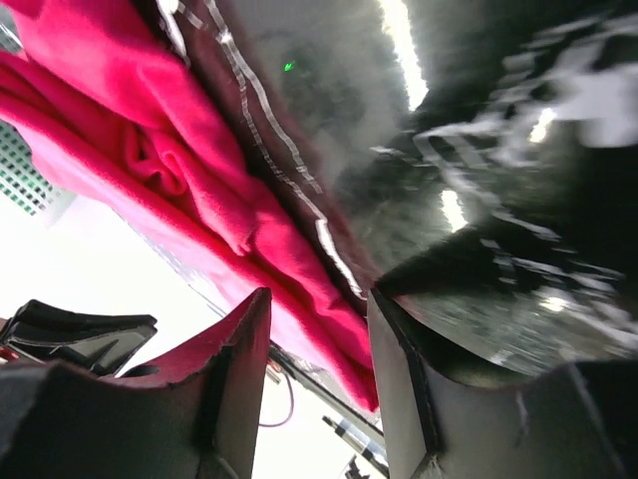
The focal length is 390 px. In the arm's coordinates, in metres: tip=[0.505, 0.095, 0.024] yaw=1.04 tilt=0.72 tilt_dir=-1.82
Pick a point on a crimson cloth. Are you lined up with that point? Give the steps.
Crimson cloth: pixel (116, 120)
Spot straight below the gripper: (343, 266)
Offset right in the picture ≈ -0.082 m
Offset up in the picture ≈ 0.046 m
Picture right, in the arm's axes = (cos(yaw), sin(yaw)) = (cos(1.04), sin(1.04)) = (0.506, 0.862)
Picture up, in the arm's axes = (-sin(yaw), cos(yaw)) = (-0.862, 0.506)
Move = offset right × picture right + offset up × picture up = -0.082 × (0.506, 0.862) + 0.046 × (-0.862, 0.506) = (-0.081, -0.047) m
New position = tip + move = (0.505, 0.095) + (-0.081, -0.047) = (0.424, 0.048) m
Length of the move = √((-0.081)² + (-0.047)²) = 0.094 m
Lined up (within 0.02 m)? 0.094 ≥ 0.02, so no
